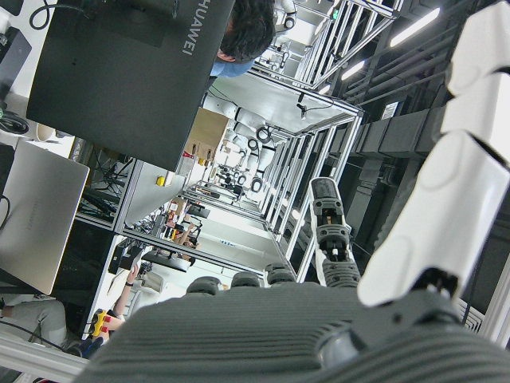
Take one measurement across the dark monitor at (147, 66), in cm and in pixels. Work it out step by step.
Real span ≈ 31.6 cm
Edges: (48, 33), (205, 86)
Span in the image = sqrt((205 - 48)^2 + (86 - 33)^2) = 166 px
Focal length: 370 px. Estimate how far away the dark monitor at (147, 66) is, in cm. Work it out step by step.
Distance from the camera = focal length * real span / span in the image = 370 * 31.6 / 166 = 70.4 cm
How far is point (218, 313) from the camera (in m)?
0.076
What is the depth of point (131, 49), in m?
0.683
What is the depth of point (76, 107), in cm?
70.5
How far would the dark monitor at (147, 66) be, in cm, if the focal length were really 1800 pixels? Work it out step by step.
Distance from the camera = focal length * real span / span in the image = 1800 * 31.6 / 166 = 342.7 cm
